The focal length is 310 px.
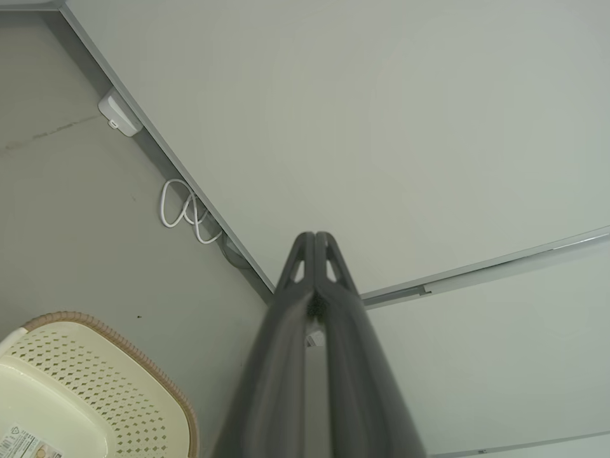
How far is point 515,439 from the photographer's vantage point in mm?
1345

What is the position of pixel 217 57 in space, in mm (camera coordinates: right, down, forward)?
(-171, -335, 600)

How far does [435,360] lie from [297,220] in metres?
0.738

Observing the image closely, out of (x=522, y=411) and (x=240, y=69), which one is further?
(x=522, y=411)

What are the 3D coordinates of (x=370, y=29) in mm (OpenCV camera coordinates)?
(119, -363, 541)

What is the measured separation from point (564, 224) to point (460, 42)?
1.725ft

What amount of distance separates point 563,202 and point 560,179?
0.070m

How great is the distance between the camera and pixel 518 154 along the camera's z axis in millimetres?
639

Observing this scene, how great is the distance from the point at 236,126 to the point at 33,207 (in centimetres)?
38.3

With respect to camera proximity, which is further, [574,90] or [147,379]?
[574,90]

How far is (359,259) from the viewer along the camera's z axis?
85.6 cm

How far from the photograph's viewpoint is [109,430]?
0.475m

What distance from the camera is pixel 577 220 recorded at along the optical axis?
0.711 m

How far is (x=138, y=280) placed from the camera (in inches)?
24.84

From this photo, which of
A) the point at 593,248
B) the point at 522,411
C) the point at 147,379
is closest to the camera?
the point at 147,379

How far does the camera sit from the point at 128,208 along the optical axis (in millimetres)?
665

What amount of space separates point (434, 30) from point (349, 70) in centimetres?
16.7

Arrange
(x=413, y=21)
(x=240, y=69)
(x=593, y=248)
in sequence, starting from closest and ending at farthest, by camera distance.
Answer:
(x=413, y=21) < (x=240, y=69) < (x=593, y=248)

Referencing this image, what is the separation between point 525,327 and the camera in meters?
0.931

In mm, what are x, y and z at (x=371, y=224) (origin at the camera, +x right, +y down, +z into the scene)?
(170, -12, 784)

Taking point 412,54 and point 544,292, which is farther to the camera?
point 544,292

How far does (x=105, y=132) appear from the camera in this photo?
67.1 centimetres

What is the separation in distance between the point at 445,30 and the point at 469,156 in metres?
0.262
